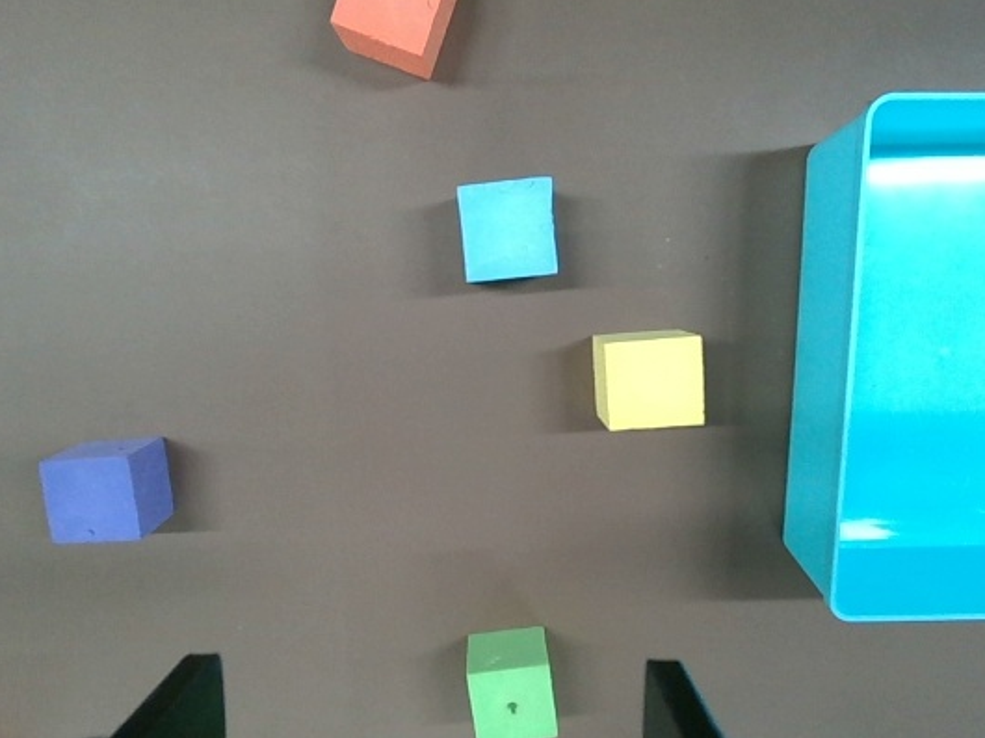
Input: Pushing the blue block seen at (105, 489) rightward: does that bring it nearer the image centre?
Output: yes
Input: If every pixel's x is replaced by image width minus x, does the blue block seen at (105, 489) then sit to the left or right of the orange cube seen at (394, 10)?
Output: right
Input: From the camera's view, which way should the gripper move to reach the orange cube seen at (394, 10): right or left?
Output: left
